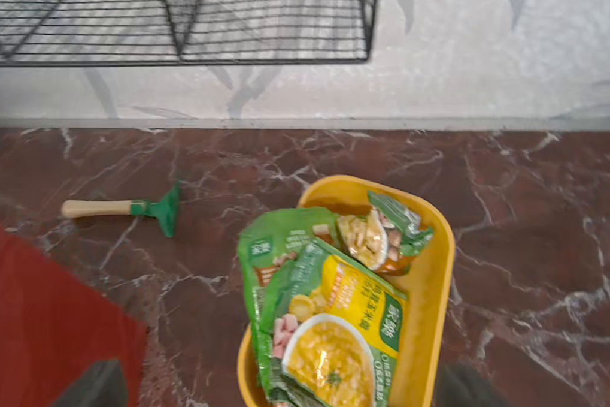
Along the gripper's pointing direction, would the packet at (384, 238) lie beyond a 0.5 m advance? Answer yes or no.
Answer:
No
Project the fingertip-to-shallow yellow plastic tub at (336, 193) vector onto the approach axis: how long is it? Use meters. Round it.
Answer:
Around 0.34 m
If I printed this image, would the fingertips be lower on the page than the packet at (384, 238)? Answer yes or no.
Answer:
Yes
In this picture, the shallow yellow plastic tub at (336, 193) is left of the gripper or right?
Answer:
Right
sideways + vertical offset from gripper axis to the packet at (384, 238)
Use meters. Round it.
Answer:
0.11 m to the right and 0.17 m down
